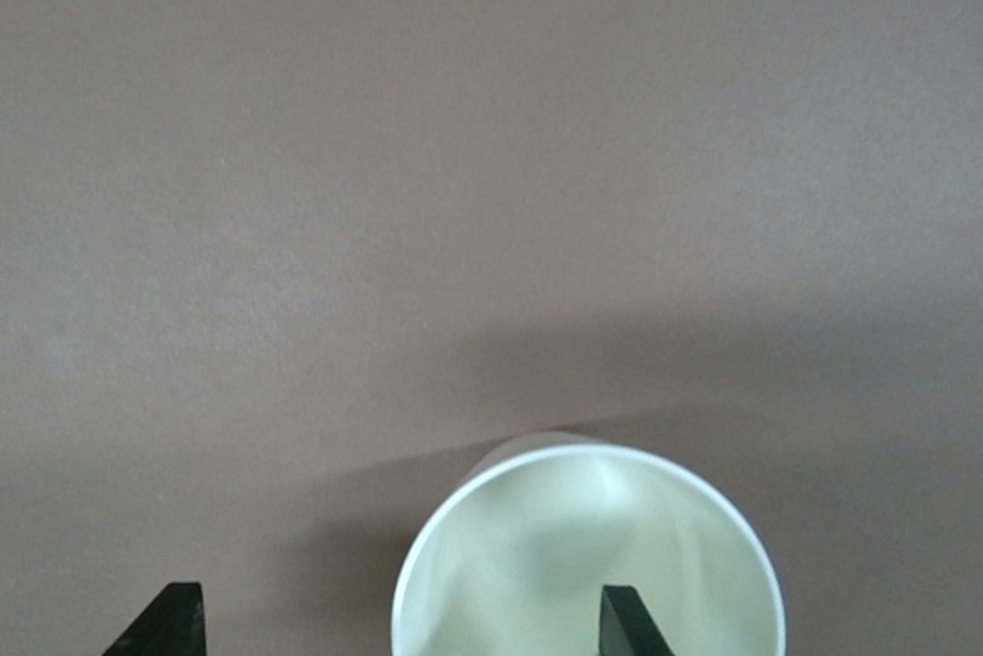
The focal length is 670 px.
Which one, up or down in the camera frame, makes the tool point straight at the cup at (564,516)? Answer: Head up to aim at the cup at (564,516).
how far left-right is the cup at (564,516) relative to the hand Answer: Approximately 48 millimeters right.
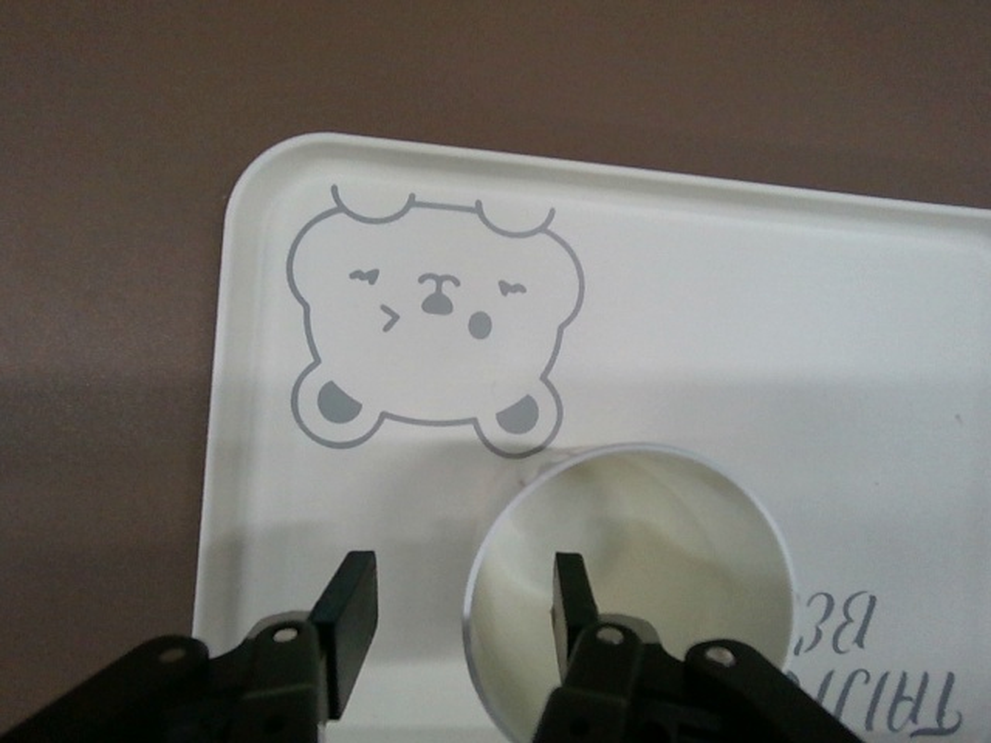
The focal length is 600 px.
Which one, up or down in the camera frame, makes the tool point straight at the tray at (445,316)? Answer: Head up to aim at the tray at (445,316).
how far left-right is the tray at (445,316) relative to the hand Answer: Approximately 9 millimeters left.
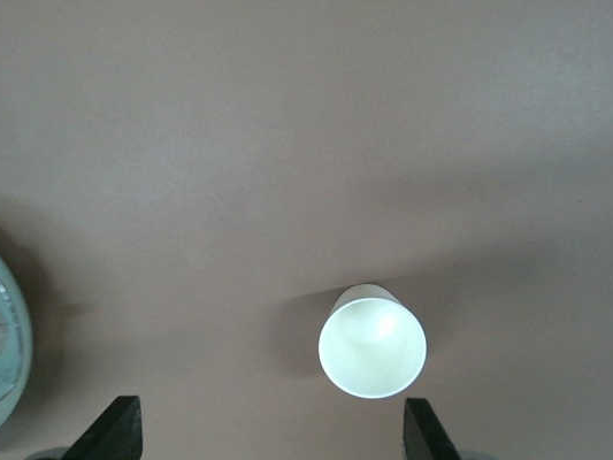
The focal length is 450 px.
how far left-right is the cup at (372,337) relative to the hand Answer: Approximately 75 millimeters right.
